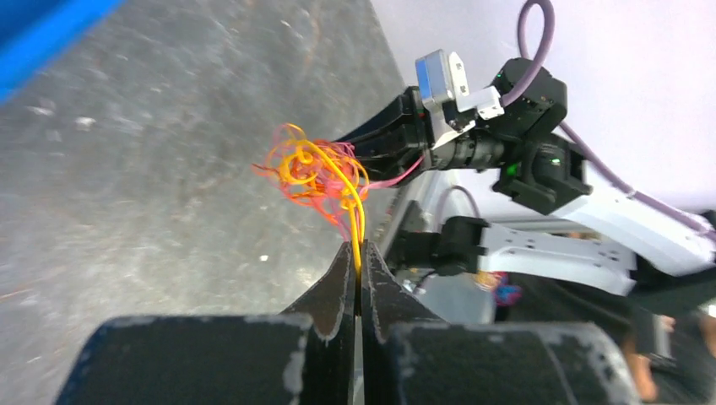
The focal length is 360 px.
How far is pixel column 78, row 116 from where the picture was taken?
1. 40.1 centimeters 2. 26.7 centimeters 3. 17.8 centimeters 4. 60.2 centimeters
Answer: 2. 26.7 centimeters
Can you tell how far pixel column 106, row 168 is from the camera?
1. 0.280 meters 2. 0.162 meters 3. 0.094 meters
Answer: 1. 0.280 meters
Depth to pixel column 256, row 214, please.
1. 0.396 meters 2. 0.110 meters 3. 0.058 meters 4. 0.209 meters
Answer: 1. 0.396 meters
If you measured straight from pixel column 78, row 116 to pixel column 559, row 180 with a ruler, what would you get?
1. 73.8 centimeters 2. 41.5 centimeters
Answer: 2. 41.5 centimeters
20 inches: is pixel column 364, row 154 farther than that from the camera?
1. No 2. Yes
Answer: 1. No
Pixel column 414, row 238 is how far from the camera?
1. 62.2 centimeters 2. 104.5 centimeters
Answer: 1. 62.2 centimeters
